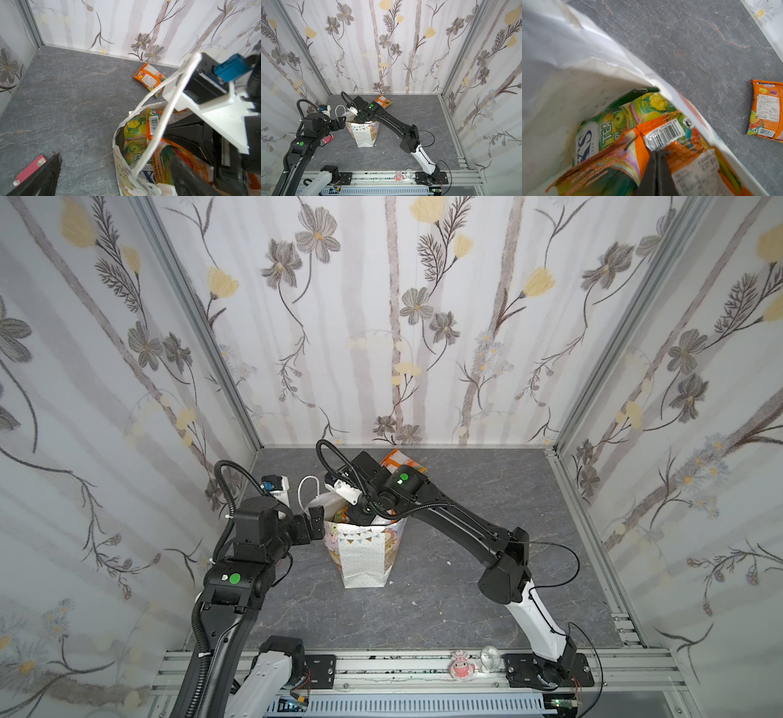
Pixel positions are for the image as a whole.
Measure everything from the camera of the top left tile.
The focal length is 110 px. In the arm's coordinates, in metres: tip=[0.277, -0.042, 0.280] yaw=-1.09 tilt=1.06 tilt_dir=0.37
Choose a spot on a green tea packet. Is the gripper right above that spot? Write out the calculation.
Green tea packet: pixel (135, 136)
Where the gripper would land: (95, 170)
Gap right in the image ≈ 0.065 m
Gap up in the image ≈ 0.051 m
Image right, in the arm's axes = (cos(yaw), sin(yaw)) = (cos(-1.09), sin(-1.09)) = (0.462, -0.887)
Image up, in the arm's axes = (-sin(yaw), cos(yaw)) = (0.887, 0.462)
Move = gap right * image right + gap up * image up = 0.065 * (0.462, -0.887) + 0.051 * (0.887, 0.462) = (0.075, -0.034) m
Goal = tip + move = (0.277, -0.042) + (0.075, -0.034) = (0.352, -0.076) m
Distance to move = sqrt(0.075^2 + (-0.034)^2) = 0.082 m
Lined up (within 0.02 m)? 0.082 >= 0.02, so no
